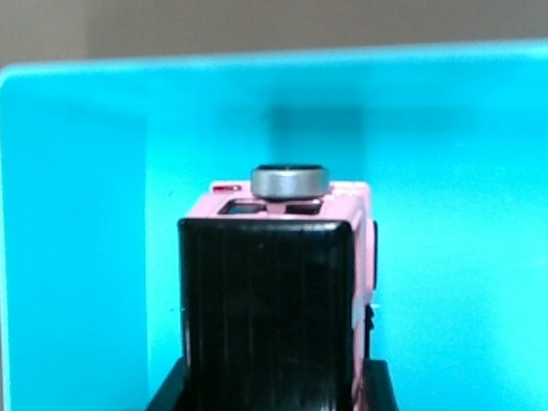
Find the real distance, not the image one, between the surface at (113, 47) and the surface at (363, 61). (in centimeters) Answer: ~21.1 centimeters
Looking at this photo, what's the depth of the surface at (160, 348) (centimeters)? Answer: ~34.8 centimeters
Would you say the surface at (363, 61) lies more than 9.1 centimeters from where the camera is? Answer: yes
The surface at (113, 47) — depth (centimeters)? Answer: ~34.6 centimeters
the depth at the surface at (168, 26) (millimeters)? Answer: ~328 millimeters
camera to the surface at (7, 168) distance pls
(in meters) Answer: ~0.263 meters
